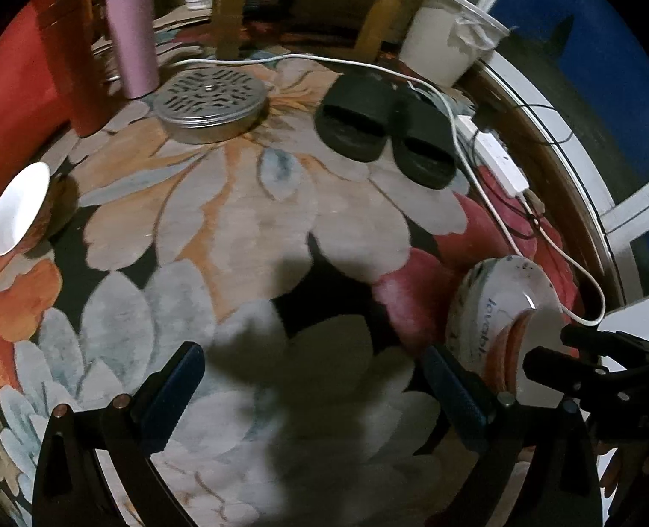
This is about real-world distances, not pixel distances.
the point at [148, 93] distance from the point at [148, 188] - 20.8 centimetres
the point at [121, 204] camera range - 20.7 centimetres
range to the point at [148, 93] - 27.0 centimetres
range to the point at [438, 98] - 45.1 centimetres
